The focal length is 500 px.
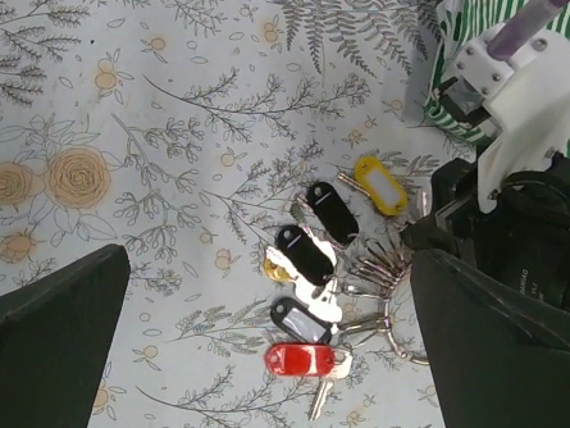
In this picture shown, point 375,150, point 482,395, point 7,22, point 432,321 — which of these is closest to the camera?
point 482,395

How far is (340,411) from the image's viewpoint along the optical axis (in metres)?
0.358

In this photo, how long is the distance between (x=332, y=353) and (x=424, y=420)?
94mm

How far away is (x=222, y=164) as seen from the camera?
1.105 ft

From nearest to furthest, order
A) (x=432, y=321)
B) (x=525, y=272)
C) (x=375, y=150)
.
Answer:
(x=432, y=321), (x=525, y=272), (x=375, y=150)

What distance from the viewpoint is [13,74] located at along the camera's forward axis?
0.993 ft

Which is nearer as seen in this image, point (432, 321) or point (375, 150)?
point (432, 321)

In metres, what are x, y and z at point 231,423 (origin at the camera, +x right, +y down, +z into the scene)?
(-0.036, 0.140, 0.338)

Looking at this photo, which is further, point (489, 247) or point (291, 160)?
point (291, 160)

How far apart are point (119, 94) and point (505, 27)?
232 millimetres

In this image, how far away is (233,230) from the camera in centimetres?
33.9

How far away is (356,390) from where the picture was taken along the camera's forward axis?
0.362m

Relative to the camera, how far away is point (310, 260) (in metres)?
0.346

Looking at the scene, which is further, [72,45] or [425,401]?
[425,401]

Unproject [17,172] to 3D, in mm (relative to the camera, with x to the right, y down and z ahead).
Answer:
(-165, -26, 303)

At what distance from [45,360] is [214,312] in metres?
0.240

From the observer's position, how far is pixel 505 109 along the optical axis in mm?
200

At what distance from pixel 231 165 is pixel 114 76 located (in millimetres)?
95

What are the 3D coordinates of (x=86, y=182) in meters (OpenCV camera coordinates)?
(-0.126, -0.020, 0.314)

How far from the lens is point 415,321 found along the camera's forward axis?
0.375m

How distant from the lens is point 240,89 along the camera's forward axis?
340mm

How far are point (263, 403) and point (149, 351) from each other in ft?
0.280

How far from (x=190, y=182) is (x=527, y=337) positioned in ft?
0.889
